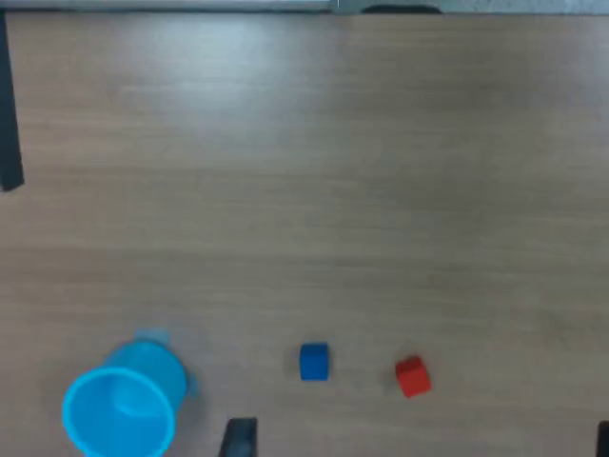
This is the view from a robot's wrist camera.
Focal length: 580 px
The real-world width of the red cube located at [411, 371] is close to 0.03 metres.
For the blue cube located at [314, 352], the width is 0.03 metres.
